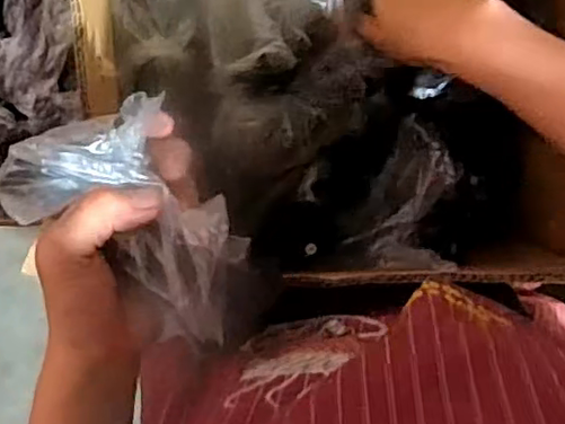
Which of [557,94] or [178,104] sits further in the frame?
[178,104]

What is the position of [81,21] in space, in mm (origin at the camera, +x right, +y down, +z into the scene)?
(-119, -112, 411)

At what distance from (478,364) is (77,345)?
0.204m

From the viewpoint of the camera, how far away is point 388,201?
0.629 m

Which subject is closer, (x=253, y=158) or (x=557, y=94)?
(x=557, y=94)

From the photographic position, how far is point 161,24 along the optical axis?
1.858 ft

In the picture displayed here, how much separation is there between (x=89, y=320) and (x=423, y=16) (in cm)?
31.4

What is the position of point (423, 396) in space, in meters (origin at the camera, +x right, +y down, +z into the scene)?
(0.059, 0.077, 0.292)

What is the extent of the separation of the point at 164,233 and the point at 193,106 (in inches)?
9.46

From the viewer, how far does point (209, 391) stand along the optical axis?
367 mm

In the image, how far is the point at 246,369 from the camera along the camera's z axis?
372mm

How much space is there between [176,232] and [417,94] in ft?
1.256

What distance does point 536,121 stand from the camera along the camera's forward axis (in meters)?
0.452

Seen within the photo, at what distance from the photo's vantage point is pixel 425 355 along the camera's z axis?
30.4 cm

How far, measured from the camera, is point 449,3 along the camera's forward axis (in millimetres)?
490

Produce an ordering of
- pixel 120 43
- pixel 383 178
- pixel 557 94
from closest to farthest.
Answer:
pixel 557 94 < pixel 120 43 < pixel 383 178

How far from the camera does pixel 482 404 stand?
0.283 metres

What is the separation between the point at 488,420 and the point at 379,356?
0.053m

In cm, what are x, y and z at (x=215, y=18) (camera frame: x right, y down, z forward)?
(-5.4, -15.8, 57.0)

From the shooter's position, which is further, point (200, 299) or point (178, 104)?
point (178, 104)

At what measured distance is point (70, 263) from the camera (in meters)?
0.341

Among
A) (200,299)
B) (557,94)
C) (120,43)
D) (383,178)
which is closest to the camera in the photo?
(200,299)

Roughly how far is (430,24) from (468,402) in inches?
11.82
